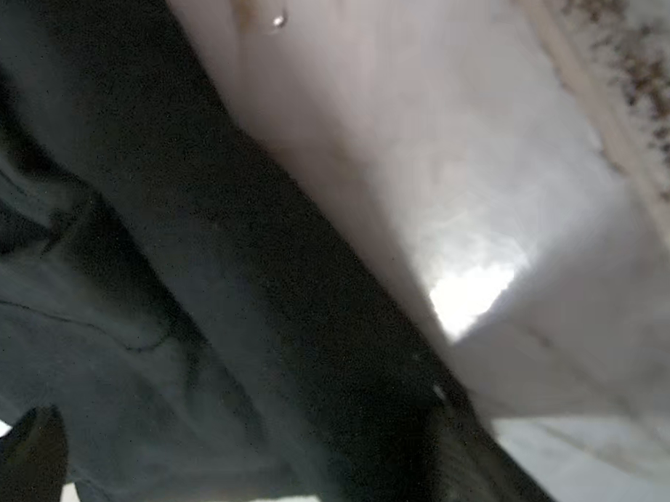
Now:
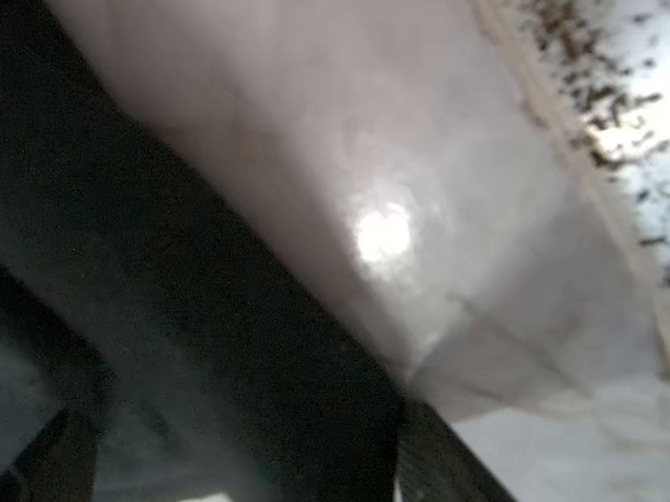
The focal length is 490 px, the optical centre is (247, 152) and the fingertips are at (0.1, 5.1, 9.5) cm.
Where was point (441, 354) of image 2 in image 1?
[515, 387]
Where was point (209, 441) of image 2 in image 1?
[286, 431]
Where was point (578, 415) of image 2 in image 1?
[666, 476]
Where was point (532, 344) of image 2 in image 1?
[613, 390]
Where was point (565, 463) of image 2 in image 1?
out of view
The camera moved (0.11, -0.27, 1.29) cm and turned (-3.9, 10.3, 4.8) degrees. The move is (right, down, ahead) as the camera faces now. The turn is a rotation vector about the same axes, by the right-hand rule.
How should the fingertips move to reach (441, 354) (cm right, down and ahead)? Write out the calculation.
Same point in image 1: (515, 387)
Lens distortion: small
Without the rotation = (515, 387) rotated by (3.9, -10.3, -4.8) degrees = (419, 314)
Disparity in y = 314 - 354 = -40 px
Pixels from centre = 314 - 152 = 162 px
Depth = (focal length * move down - pixels from centre * move ahead) / disparity = (490 * (-0.27) - 162 * 1.29) / (-40) = (-132.3 - 208.98) / (-40) = -341.28 / (-40) = 8.5 cm
Right of the camera: about 3.4 cm
Down from the camera: about 3.3 cm
Offset = (right, down, depth) - fingertips = (3.4, 3.3, 8.5) - (0.1, 5.1, 9.5) = (3.3, -1.8, -1.0) cm
Between the fingers? no
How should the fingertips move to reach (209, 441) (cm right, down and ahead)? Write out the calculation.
Same point in image 1: (286, 431)
Lens distortion: small
Without the rotation = (286, 431) rotated by (3.9, -10.3, -4.8) degrees = (219, 387)
Disparity in y = 387 - 441 = -54 px
Pixels from centre = 387 - 152 = 235 px
Depth = (focal length * move down - pixels from centre * move ahead) / disparity = (490 * (-0.27) - 235 * 1.29) / (-54) = (-132.3 - 303.15) / (-54) = -435.45 / (-54) = 8.1 cm
Right of the camera: about -0.6 cm
Down from the camera: about 4.5 cm
Offset = (right, down, depth) - fingertips = (-0.6, 4.5, 8.1) - (0.1, 5.1, 9.5) = (-0.7, -0.6, -1.4) cm
Between the fingers? maybe
